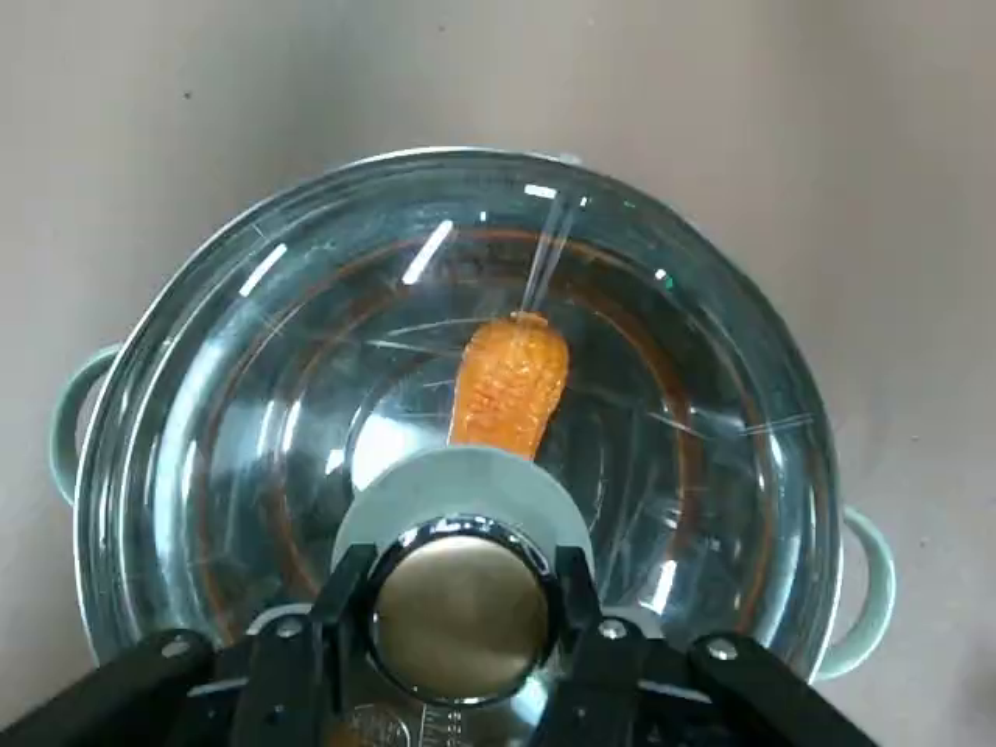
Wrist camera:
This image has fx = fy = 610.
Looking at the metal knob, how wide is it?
The metal knob is approximately 0.035 m in width.
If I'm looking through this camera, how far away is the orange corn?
The distance from the camera to the orange corn is 0.236 m.
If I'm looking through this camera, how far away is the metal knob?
The metal knob appears at a camera distance of 0.125 m.
